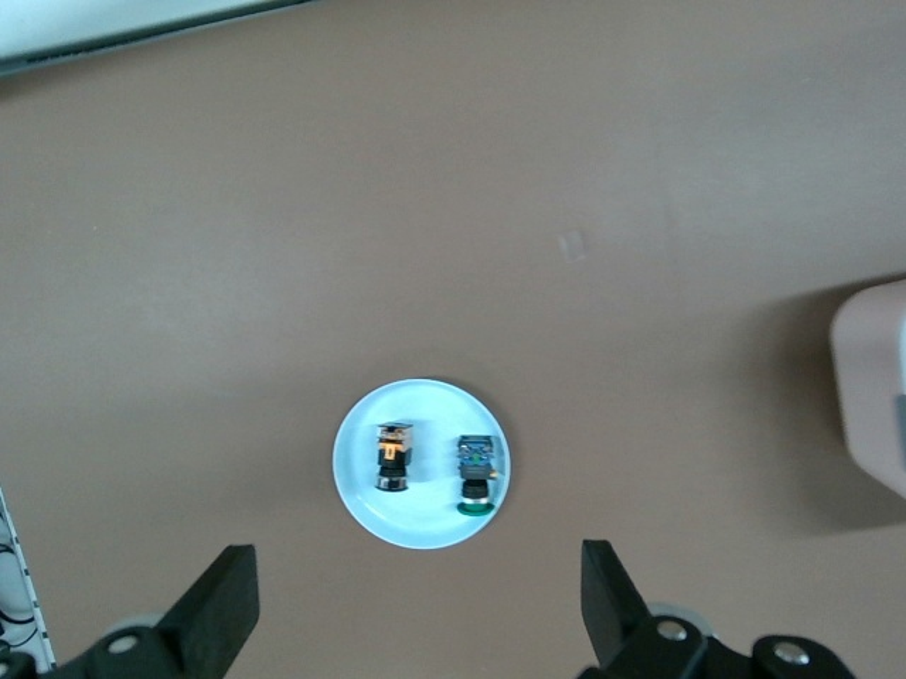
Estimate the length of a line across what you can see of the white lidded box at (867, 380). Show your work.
Physical span ≈ 17.7 cm
Endpoints: (867, 289), (867, 473)
Apparent span = 473 - 289 = 184 px
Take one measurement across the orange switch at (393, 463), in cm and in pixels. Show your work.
Physical span ≈ 7.2 cm
Endpoints: (392, 491), (395, 422)
Apparent span = √((395 - 392)² + (491 - 422)²) = 69 px
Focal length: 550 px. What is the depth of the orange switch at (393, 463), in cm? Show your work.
Distance = focal length × physical span / apparent span = 550 × 7.2 / 69 = 57.4 cm
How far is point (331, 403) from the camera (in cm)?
59.1
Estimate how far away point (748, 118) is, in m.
0.524
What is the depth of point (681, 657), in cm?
9.6
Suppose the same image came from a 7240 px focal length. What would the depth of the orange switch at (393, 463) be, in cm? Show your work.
Distance = focal length × physical span / apparent span = 7240 × 7.2 / 69 = 755.5 cm
